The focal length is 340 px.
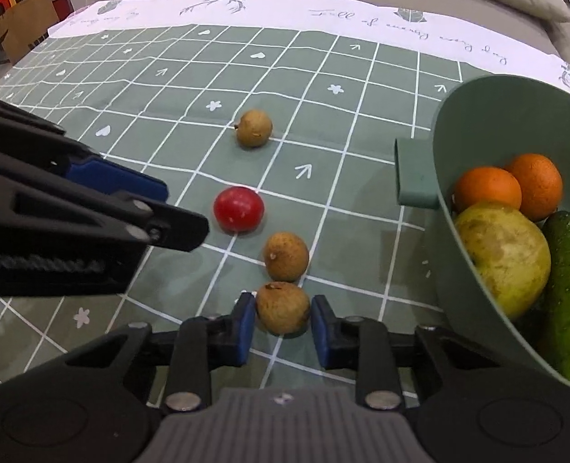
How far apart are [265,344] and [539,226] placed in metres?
0.191

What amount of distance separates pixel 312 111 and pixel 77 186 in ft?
0.697

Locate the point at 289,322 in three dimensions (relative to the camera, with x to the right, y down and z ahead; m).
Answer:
(0.002, 0.041, 0.150)

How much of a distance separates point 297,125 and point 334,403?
0.760ft

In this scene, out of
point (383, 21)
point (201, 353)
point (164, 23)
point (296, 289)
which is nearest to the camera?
point (201, 353)

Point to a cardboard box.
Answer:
(23, 23)

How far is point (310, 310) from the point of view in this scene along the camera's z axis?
5.70 inches

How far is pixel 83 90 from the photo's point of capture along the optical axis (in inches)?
12.66

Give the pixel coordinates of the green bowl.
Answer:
(442, 189)

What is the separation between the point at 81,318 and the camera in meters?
0.180

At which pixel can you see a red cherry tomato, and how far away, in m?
(238, 209), 0.193 m

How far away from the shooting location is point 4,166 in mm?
71

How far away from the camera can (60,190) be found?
0.083 meters

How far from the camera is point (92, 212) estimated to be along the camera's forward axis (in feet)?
0.261

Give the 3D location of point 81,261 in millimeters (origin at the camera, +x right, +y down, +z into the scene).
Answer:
(-49, 7, 72)

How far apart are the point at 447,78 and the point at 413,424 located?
34.3 centimetres

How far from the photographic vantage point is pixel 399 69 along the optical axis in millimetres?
302

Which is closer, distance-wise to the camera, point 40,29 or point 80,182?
point 80,182

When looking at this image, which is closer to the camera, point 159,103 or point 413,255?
point 413,255

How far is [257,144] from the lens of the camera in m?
0.240
